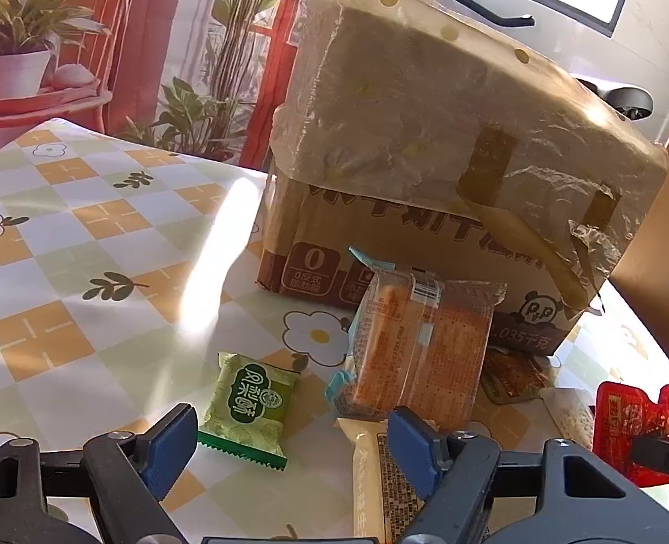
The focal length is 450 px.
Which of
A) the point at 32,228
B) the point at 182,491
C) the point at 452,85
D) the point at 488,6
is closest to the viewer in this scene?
the point at 182,491

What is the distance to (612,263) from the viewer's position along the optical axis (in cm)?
33.4

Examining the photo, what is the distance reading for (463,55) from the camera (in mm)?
239

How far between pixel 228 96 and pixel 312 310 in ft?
2.705

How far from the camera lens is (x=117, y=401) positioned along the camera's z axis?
21.9cm

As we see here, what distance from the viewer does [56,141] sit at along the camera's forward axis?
1.455 ft

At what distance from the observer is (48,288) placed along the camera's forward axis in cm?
26.4

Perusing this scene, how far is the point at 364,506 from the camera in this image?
190 millimetres

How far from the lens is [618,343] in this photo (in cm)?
47.8

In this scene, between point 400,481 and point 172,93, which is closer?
point 400,481

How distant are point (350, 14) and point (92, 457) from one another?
0.806 ft

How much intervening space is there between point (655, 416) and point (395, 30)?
279 mm

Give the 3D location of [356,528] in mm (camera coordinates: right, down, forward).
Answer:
(13, 121, 190)

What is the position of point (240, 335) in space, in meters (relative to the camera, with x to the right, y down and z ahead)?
(-0.063, 0.042, 0.294)

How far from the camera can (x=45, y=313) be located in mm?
247

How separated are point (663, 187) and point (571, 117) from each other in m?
0.518

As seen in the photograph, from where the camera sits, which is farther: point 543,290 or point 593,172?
point 543,290

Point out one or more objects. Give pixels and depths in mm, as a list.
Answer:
- green serrated-edge sachet (249, 409): 226 mm
